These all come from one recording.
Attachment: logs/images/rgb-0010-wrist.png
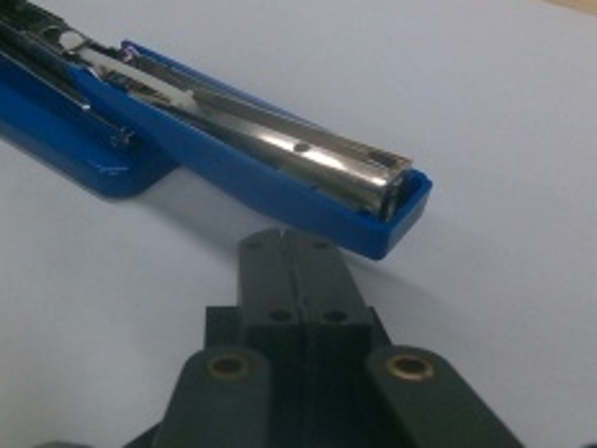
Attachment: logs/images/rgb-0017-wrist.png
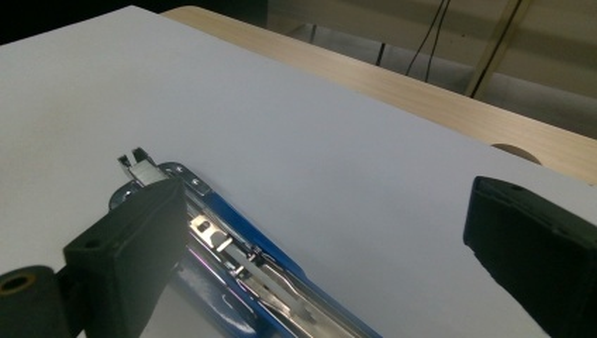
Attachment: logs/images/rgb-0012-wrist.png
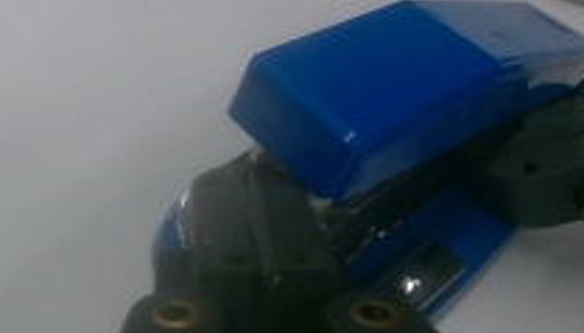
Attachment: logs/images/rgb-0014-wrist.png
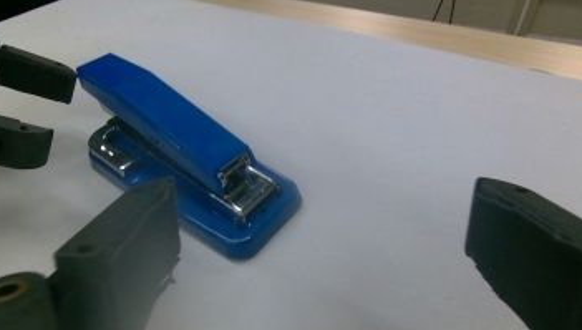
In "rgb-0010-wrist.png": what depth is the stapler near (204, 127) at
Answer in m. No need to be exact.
0.16 m
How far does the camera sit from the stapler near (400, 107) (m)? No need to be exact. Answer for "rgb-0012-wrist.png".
0.09 m
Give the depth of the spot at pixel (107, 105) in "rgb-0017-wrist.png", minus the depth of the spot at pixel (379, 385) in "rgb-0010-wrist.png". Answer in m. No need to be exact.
0.22 m
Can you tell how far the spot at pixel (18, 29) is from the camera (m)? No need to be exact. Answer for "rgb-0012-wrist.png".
0.19 m
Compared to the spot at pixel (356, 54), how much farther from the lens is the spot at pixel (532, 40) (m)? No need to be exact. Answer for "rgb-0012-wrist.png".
0.03 m
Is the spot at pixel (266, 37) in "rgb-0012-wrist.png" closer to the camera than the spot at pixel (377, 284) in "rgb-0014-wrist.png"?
Nope
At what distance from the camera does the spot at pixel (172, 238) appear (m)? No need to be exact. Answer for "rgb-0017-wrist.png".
0.08 m
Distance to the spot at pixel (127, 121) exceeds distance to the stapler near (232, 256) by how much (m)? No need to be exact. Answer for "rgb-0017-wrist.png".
0.12 m
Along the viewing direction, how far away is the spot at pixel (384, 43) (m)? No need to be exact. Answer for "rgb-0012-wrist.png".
0.10 m
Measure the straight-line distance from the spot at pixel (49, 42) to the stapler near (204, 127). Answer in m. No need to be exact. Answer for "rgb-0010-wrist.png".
0.07 m
